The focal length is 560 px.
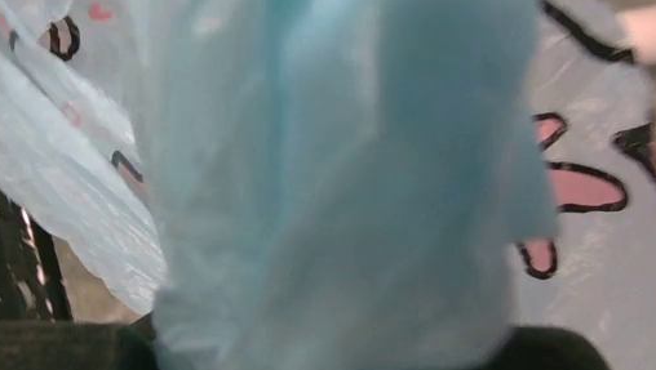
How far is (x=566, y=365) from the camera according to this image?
34mm

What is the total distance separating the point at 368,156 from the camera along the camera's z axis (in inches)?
2.44

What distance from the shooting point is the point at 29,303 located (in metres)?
0.31

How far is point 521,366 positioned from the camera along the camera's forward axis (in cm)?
3.4

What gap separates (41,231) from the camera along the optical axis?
0.32m

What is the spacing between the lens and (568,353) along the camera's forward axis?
1.37 inches
